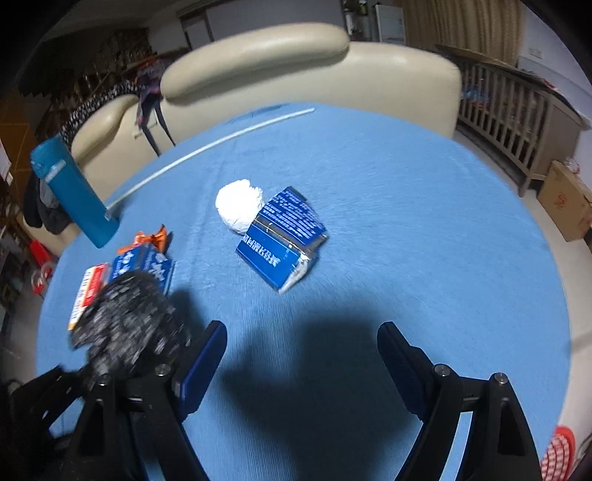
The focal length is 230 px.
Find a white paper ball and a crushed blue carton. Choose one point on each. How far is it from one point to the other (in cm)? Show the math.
White paper ball: at (241, 204), depth ≈ 20.4 cm
Crushed blue carton: at (283, 237), depth ≈ 18.7 cm
Offset across the image ≈ 5.3 cm
Depth offset = 20.4 - 18.7 = 1.7 cm
Straight-line distance = √(offset across the image² + depth offset²) = √(5.3² + 1.7²) = 5.6 cm
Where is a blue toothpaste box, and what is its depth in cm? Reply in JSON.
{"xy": [144, 263], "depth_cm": 18.7}
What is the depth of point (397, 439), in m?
0.10
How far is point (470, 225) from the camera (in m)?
0.19
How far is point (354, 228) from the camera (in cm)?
21.1
